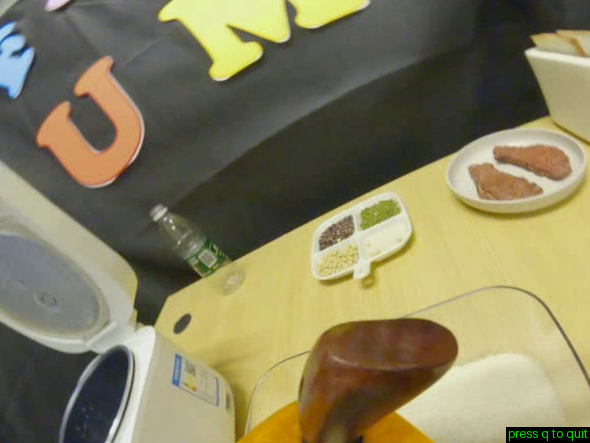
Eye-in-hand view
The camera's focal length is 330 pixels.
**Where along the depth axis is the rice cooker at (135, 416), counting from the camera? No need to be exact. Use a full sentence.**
The photo places the rice cooker at (135, 416) at a depth of 19 cm.

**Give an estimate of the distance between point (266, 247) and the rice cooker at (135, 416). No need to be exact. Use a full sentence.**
Point (266, 247) and the rice cooker at (135, 416) sit about 52 cm from each other.

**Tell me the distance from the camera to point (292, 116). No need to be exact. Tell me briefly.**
In camera coordinates, point (292, 116) has a depth of 63 cm.

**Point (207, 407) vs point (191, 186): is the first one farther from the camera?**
no

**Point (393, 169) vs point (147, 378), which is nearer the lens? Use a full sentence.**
Out of point (393, 169) and point (147, 378), closest to the camera is point (147, 378).

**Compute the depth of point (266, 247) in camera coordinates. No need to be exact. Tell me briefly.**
Along the camera's viewing axis, point (266, 247) is 70 cm out.

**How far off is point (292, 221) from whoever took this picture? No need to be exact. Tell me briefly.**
From the lens, point (292, 221) is about 73 cm away.

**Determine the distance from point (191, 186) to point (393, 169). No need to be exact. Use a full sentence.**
The actual distance between point (191, 186) and point (393, 169) is close to 44 cm.

